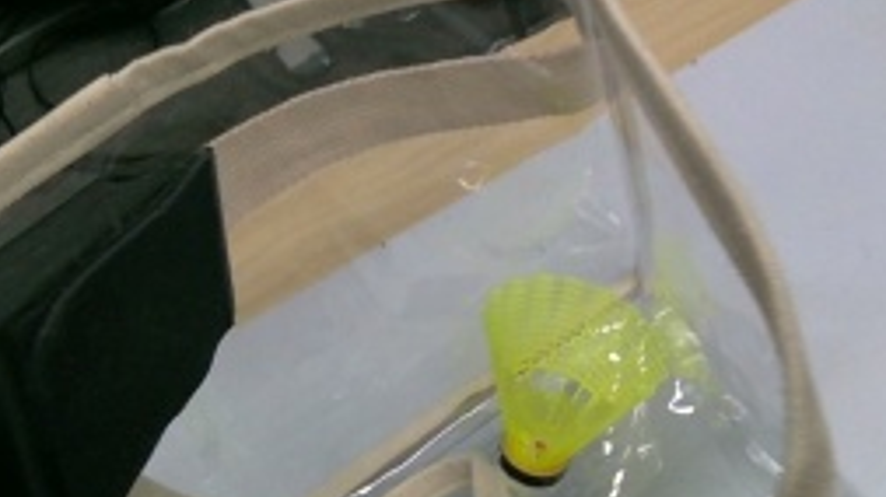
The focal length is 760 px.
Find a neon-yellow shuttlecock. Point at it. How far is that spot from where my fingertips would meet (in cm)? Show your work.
Where the fingertips would meet: at (599, 188), depth ≈ 11.2 cm
Neon-yellow shuttlecock: at (579, 369), depth ≈ 25.9 cm
Ahead = object depth − fingertip depth = 25.9 − 11.2 = 14.7 cm
Right of the fingertips ≈ 0.6 cm
Down from the fingertips ≈ 6.4 cm
Distance = √(ahead² + right² + down²) = √(14.7² + 0.6² + 6.4²) = 16.0 cm
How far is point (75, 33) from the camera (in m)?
1.577
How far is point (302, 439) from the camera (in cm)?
31.3
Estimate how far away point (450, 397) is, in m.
0.317
